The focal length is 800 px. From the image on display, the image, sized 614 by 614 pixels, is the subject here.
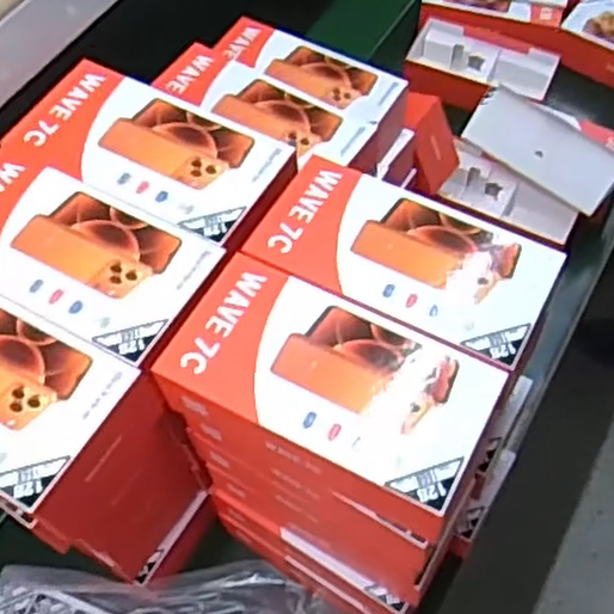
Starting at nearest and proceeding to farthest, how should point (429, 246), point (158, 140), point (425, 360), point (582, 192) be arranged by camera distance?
1. point (425, 360)
2. point (429, 246)
3. point (158, 140)
4. point (582, 192)

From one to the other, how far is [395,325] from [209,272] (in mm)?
119

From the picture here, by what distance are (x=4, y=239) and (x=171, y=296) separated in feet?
0.386

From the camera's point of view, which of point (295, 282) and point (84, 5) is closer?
point (295, 282)

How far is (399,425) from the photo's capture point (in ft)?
1.386

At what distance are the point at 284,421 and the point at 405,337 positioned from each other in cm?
8.4

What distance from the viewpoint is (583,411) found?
1563 millimetres

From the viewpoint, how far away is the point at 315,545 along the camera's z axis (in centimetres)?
60.7

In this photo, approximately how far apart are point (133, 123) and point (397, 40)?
648 millimetres

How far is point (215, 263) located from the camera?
497 millimetres

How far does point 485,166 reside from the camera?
3.020 ft

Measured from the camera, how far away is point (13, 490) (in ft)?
1.419

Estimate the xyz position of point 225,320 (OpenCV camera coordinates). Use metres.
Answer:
(-0.047, 0.008, 0.476)

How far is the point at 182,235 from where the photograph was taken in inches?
20.02

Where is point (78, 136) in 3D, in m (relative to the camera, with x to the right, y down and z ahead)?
(-0.155, -0.117, 0.558)

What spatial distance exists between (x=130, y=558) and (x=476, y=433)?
0.359 meters

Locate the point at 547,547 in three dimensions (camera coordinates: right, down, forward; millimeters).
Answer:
(434, 433, 1429)

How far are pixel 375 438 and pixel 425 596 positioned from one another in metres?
0.350

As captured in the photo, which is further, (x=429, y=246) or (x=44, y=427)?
(x=429, y=246)

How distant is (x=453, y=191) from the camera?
3.067 ft

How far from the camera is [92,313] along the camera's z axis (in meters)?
0.485

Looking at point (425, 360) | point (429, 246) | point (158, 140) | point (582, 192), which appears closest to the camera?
point (425, 360)

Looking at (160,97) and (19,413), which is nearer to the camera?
(19,413)
